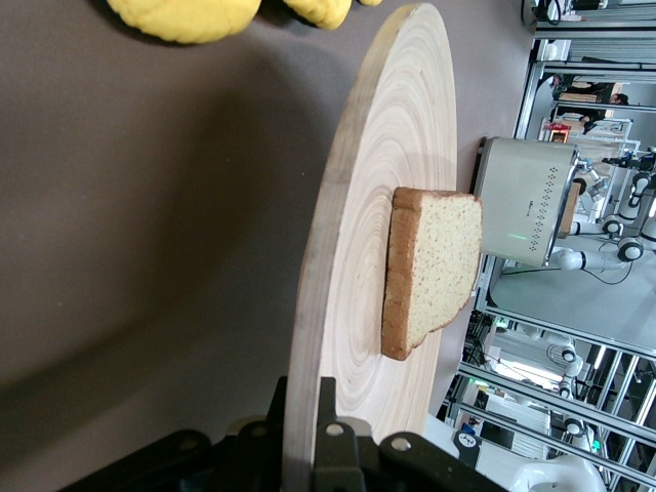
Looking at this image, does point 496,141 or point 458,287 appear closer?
point 458,287

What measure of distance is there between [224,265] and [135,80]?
9.8 cm

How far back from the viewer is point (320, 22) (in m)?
0.205

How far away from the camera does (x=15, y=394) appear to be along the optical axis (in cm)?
13.8

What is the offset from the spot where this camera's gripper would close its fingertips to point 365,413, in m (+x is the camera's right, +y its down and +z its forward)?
(0.029, 0.025, 0.047)

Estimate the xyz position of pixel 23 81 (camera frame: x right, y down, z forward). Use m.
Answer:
(-0.093, -0.051, 0.119)

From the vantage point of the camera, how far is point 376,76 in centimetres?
11.8

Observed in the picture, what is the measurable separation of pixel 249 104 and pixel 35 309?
13.1 centimetres

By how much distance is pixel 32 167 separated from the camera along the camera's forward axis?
0.126 meters

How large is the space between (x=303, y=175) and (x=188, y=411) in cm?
15.6

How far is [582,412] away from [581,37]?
3.838 ft

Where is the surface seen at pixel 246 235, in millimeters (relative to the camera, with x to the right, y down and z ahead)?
(-47, -9, 222)

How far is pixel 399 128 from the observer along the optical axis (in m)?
0.202

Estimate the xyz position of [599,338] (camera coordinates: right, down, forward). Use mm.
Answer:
(1297, 427, 1905)

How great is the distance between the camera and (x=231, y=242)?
0.213 metres

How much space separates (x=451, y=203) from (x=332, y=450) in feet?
0.530

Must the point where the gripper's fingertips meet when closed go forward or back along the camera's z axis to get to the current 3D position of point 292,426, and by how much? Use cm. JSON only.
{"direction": "back", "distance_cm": 6.4}

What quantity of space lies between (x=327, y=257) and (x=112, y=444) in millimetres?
153

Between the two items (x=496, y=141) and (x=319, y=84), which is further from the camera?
(x=496, y=141)

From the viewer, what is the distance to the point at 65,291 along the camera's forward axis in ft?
0.472

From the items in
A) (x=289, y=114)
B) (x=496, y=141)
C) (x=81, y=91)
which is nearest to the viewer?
(x=81, y=91)

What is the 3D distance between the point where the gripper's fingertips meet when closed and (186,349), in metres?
0.074

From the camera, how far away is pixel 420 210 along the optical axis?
0.202 m

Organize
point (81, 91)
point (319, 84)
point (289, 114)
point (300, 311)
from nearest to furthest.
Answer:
point (300, 311), point (81, 91), point (289, 114), point (319, 84)

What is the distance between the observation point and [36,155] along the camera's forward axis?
0.126 m

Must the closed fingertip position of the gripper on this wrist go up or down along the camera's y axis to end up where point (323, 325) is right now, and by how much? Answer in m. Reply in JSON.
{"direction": "up", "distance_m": 0.044}
